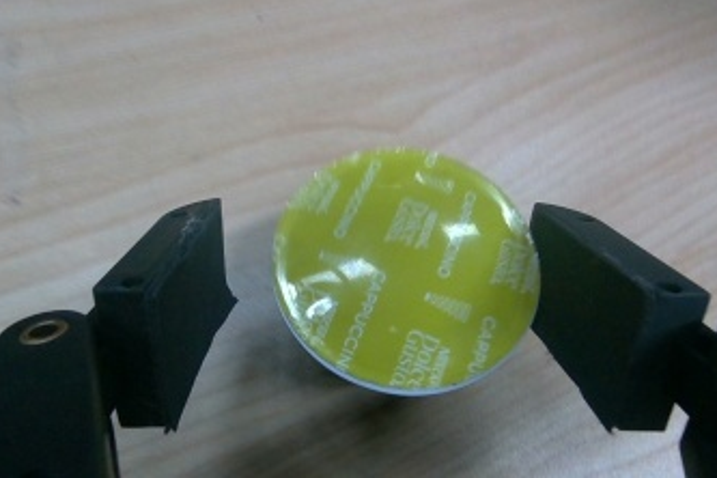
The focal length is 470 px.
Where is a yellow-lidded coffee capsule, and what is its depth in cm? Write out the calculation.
Location: (410, 276)
Endpoints: (276, 272), (537, 272)
Size in the image = 537 - 276 = 261 px
Real size ≈ 4.9 cm
Depth = focal length · real size / size in the image = 470 · 4.9 / 261 = 8.8 cm
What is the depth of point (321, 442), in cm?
10.9
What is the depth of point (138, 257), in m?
0.076
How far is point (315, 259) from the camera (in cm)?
8.8
